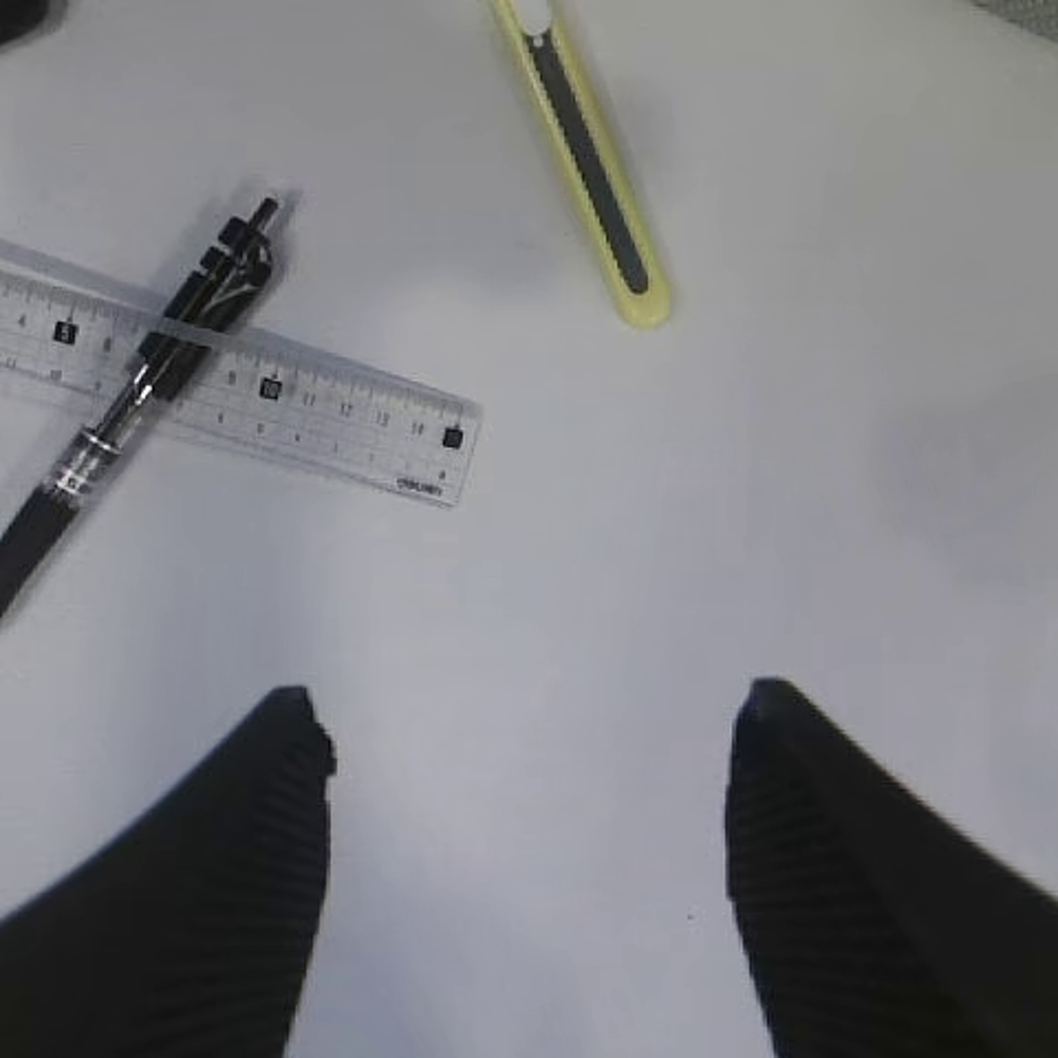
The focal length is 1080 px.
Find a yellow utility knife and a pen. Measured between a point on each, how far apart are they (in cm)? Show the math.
Yellow utility knife: pixel (541, 45), depth ≈ 28.1 cm
Pen: pixel (223, 287), depth ≈ 27.6 cm
Gap in the image plane ≈ 10.3 cm
Depth gap = 28.1 - 27.6 = 0.5 cm
Total distance = √(gap in the image plane² + depth gap²) = √(10.3² + 0.5²) = 10.3 cm
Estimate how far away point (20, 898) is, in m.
0.291
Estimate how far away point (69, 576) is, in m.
0.285
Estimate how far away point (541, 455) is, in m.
0.300
